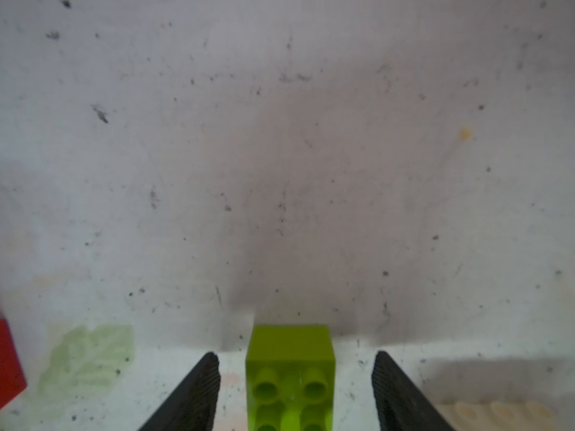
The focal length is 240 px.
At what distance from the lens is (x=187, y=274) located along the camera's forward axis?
0.098 metres

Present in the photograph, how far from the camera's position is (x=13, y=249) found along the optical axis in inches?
3.84

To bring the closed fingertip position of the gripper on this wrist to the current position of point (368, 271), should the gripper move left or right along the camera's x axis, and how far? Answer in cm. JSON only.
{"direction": "right", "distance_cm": 2.9}

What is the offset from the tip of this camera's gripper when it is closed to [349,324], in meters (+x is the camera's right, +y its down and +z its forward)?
(0.023, -0.011, 0.008)

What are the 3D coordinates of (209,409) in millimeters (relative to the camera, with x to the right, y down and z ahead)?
(-27, 62, 82)

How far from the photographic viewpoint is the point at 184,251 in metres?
0.096

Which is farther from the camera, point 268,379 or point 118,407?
point 118,407

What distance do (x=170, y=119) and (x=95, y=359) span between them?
101 millimetres

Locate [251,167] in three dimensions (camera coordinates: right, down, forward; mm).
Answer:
(-13, -16, 90)

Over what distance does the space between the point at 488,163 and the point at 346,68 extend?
0.061 metres

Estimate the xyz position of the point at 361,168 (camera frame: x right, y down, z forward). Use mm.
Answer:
(28, -16, 89)

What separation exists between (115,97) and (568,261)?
0.599 feet

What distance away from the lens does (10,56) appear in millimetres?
85

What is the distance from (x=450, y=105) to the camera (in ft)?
0.278

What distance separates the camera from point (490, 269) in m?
0.095

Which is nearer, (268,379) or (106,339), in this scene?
(268,379)

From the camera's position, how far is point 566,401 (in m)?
0.106

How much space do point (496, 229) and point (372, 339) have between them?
0.065 metres

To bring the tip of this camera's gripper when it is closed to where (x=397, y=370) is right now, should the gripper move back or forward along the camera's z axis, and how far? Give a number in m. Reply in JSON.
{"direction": "back", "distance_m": 0.017}

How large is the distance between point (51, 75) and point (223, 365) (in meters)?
0.119

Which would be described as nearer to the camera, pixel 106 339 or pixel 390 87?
pixel 390 87

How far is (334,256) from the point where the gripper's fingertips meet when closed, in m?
0.042

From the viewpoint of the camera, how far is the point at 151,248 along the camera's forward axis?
96 mm

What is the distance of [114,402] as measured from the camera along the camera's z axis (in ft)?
0.361

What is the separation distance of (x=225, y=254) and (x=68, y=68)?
7.8 cm
